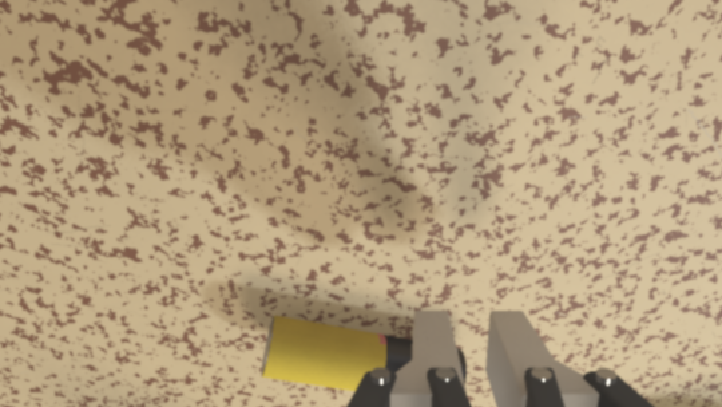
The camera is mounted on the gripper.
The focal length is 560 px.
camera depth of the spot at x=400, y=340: 19.8 cm.
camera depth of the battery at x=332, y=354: 18.7 cm.
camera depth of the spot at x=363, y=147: 15.4 cm.
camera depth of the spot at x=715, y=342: 21.0 cm.
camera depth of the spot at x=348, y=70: 14.0 cm.
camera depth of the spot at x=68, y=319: 20.0 cm.
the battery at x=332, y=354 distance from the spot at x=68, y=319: 9.4 cm.
